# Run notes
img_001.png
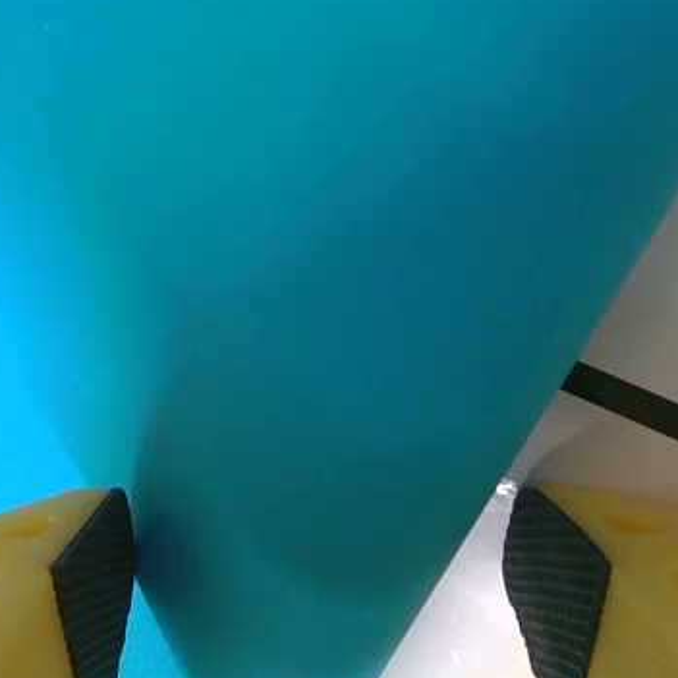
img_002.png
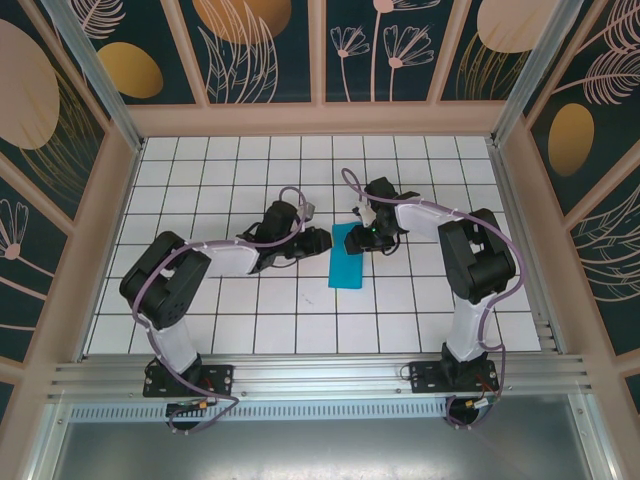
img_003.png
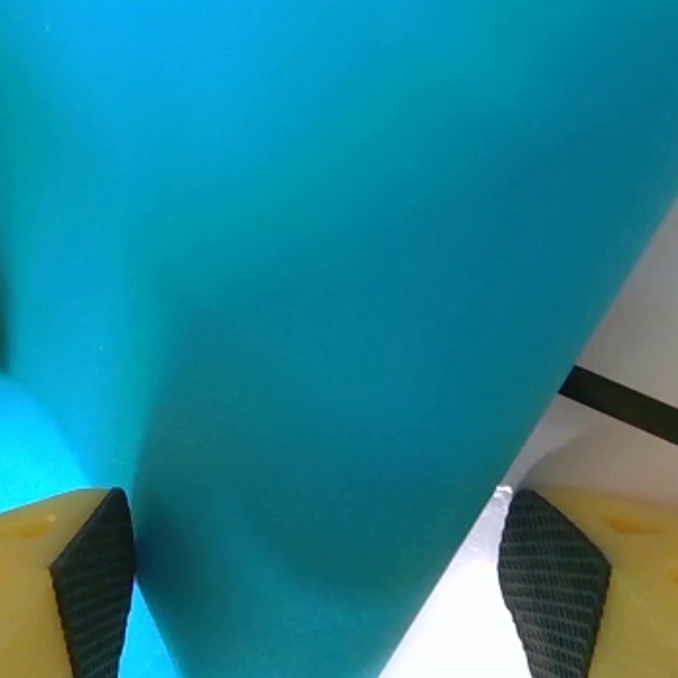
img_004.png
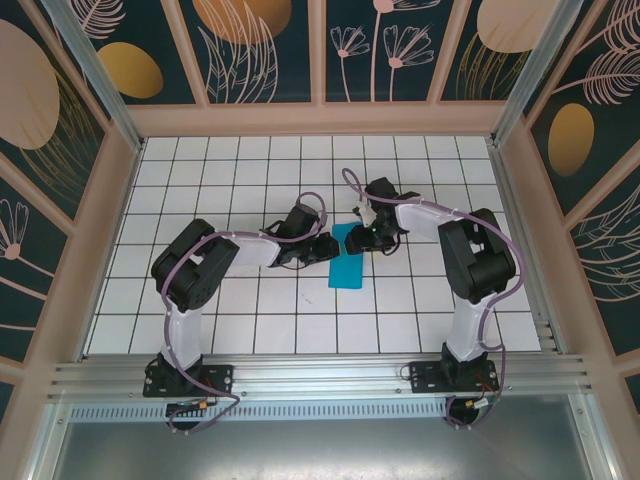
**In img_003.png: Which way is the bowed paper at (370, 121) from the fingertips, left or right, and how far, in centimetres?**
right: 0.4

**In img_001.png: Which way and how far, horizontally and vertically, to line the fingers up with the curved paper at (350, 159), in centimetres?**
right: 0.2; up: 4.4

